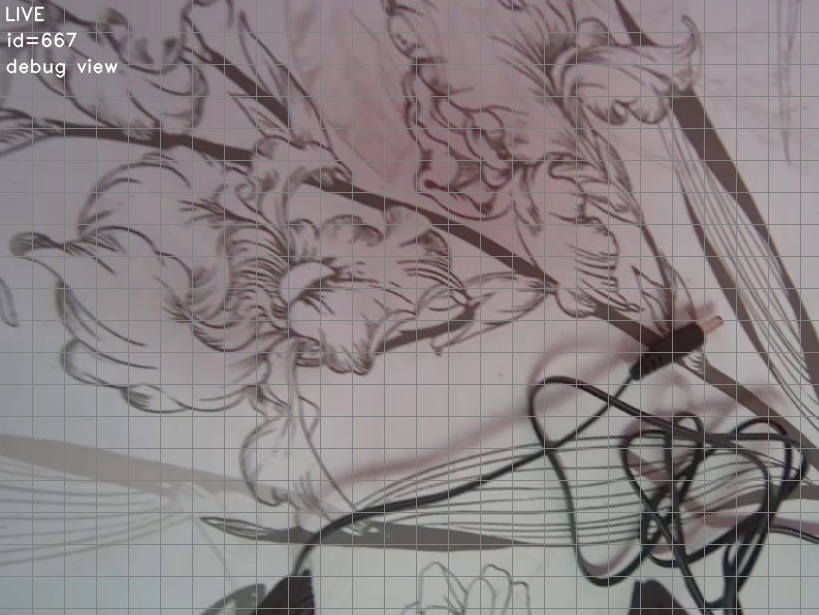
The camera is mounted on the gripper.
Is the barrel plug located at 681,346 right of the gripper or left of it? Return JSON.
{"result": "right"}
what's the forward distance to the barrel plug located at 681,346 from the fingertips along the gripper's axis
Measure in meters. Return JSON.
{"result_m": 0.074}
